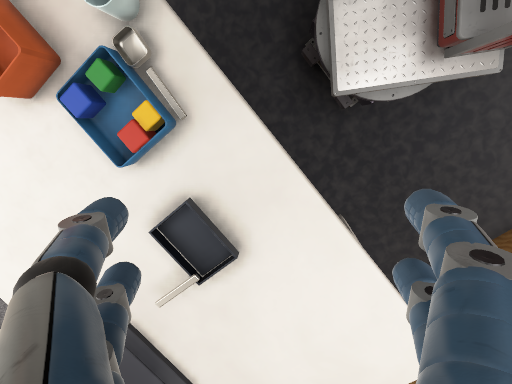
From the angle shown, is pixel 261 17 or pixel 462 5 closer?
pixel 462 5

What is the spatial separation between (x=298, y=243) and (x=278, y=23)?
0.967 m

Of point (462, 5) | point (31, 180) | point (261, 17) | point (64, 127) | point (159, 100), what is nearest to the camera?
point (159, 100)

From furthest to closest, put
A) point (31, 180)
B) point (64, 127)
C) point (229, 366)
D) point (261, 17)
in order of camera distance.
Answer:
point (261, 17)
point (229, 366)
point (31, 180)
point (64, 127)

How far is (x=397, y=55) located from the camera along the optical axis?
0.812 metres

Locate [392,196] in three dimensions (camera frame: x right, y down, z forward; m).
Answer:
(0.624, 0.021, 1.208)

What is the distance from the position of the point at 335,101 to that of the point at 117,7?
933 millimetres

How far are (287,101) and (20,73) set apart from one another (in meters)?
0.916

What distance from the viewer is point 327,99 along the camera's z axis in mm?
1125

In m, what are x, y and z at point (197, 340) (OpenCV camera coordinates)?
(-0.127, 0.322, 0.573)

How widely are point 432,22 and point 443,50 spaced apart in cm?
8.8

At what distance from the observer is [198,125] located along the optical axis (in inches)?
17.72

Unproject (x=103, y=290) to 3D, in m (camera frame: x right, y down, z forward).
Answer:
(-0.068, 0.044, 0.118)

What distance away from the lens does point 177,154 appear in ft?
1.533

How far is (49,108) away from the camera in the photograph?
0.467 metres

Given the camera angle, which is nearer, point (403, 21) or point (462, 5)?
point (462, 5)

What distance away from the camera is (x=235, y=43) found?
1.101 metres

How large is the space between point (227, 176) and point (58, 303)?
1.360ft

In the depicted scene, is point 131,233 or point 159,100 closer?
point 159,100

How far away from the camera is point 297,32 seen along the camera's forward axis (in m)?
1.069

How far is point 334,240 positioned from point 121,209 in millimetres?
421

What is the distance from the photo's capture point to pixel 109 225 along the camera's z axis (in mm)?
111

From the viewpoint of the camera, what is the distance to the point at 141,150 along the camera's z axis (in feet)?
1.410
